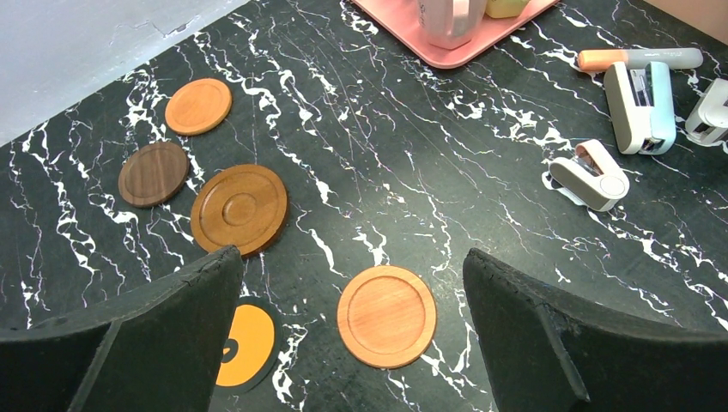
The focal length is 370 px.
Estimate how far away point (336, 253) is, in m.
0.371
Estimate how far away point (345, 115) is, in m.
0.442
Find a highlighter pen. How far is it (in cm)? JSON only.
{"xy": [595, 60], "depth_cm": 39.9}
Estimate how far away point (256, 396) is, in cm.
32.6
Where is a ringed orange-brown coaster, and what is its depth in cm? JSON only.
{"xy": [387, 312], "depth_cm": 33.3}
